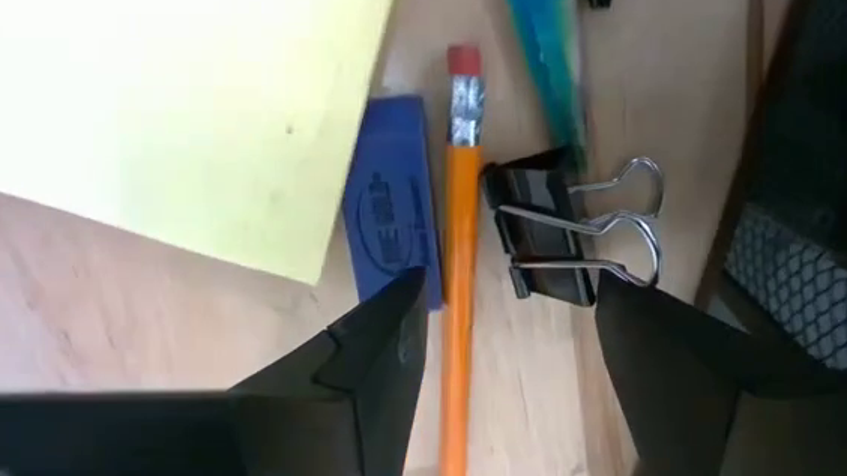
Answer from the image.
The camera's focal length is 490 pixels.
hand lined up w/ the orange pencil at (463,54) to within 4 cm? Answer yes or no.
no
What vertical offset, in the gripper frame, lies between the blue eraser at (389,206) and the gripper's approach axis, in cm? A rough figure will do.
2 cm up
how far to strafe and how far to raise or lower to aim at the binder clip at (532,197)
Give it in cm. A rough figure will do.
0 cm to the right, then 2 cm up
Where does the blue eraser at (389,206) sit laterally compared with the fingertips, in cm? A rough figure will do.
3 cm to the left
